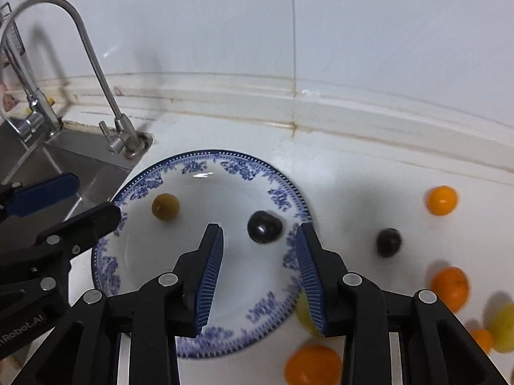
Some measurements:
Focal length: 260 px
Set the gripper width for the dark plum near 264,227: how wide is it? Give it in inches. 1.2 in
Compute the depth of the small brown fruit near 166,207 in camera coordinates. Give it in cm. 23.5 cm
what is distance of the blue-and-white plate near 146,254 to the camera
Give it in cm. 22.2 cm
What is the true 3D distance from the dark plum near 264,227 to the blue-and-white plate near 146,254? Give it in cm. 11.8 cm
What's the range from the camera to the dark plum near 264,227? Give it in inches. 8.4 in
